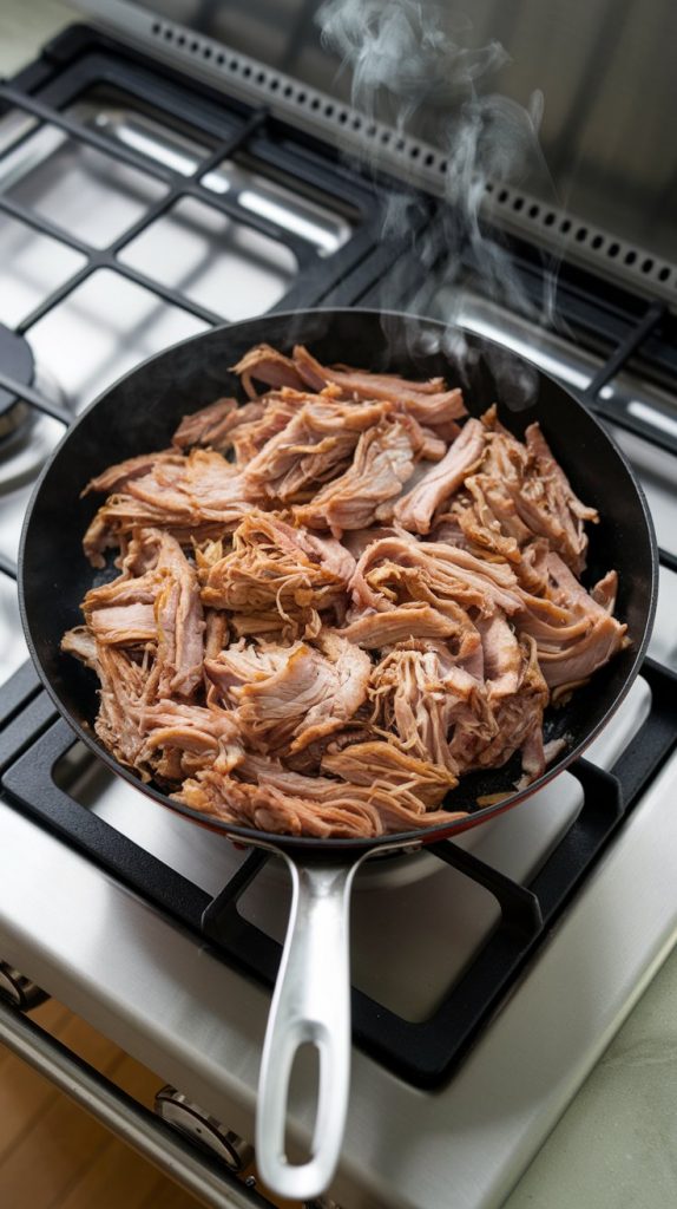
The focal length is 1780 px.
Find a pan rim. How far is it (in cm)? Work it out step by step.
Position in the image: (303, 840)
Opposite edges: (18, 577), (636, 670)
Size in the image = √((636 - 18)² + (670 - 577)²) = 625 px
Physical size ≈ 24.0 cm
Depth = focal length × physical size / size in the image = 1780 × 24.0 / 625 = 68.4 cm
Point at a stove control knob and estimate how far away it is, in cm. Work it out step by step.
Position in the image: (203, 1128)
Opposite edges: (157, 1095), (249, 1162)
Size in the image = √((249 - 157)² + (1162 - 1095)²) = 114 px
Physical size ≈ 4.8 cm
Depth = focal length × physical size / size in the image = 1780 × 4.8 / 114 = 74.9 cm
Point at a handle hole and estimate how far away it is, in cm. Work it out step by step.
Position in the image: (302, 1100)
Opposite edges: (296, 1165), (308, 1041)
Size in the image = √((308 - 296)² + (1165 - 1041)²) = 125 px
Physical size ≈ 5.0 cm
Depth = focal length × physical size / size in the image = 1780 × 5.0 / 125 = 71.2 cm
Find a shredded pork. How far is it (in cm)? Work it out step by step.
Position in the image: (337, 601)
Opposite edges: (63, 640), (613, 572)
Size in the image = √((613 - 63)² + (640 - 572)²) = 554 px
Physical size ≈ 24.3 cm
Depth = focal length × physical size / size in the image = 1780 × 24.3 / 554 = 78.1 cm
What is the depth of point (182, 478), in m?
0.84
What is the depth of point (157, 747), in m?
0.74
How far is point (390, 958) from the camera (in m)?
0.76
